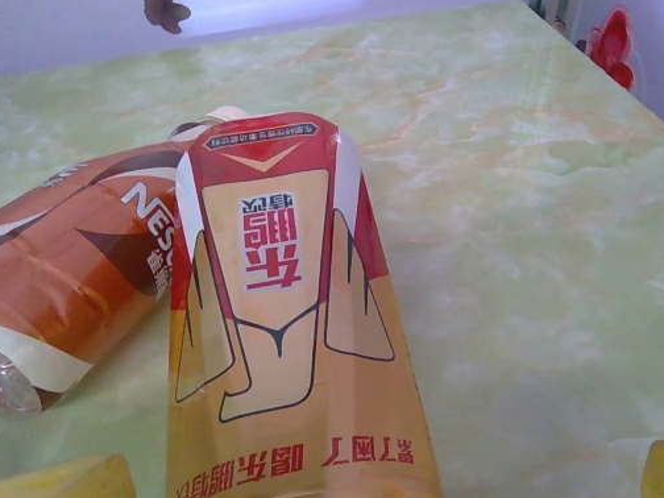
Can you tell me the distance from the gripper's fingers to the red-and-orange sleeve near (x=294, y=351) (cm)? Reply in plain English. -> About 3.7 cm straight-line.
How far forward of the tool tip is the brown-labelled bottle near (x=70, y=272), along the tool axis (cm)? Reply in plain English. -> 7.2 cm from the fingertips.
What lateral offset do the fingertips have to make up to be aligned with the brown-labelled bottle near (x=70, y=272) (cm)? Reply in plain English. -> Estimate: 9.5 cm left.
